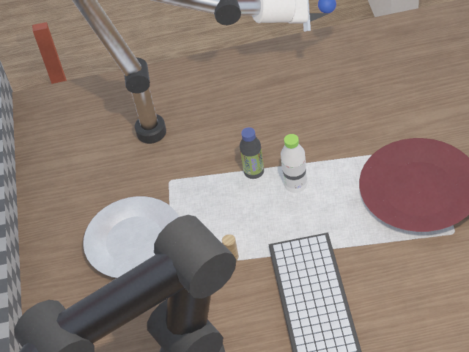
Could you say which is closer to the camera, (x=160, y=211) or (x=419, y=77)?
(x=160, y=211)

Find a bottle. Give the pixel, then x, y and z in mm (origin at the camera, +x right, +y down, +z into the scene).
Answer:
(294, 165), at (128, -23, 2102)

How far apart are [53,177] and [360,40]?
83.0cm

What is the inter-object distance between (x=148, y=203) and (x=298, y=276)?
0.392 m

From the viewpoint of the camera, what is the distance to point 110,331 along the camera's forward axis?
171.1 centimetres

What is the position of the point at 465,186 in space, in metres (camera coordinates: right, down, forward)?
(0.499, 0.023, 2.119)

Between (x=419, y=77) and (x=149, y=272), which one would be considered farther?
(x=419, y=77)

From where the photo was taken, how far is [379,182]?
2.156 meters

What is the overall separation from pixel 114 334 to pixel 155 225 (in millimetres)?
276

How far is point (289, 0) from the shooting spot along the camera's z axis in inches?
80.46

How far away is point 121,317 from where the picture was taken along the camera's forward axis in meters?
1.691

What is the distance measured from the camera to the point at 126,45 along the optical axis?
2114 mm

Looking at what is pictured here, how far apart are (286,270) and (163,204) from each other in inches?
13.11

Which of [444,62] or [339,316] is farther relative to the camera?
[444,62]

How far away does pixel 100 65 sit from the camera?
358.0 centimetres

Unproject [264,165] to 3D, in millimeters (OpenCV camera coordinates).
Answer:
(68, -24, 2236)

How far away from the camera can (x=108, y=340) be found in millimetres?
1987

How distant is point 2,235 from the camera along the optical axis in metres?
2.058
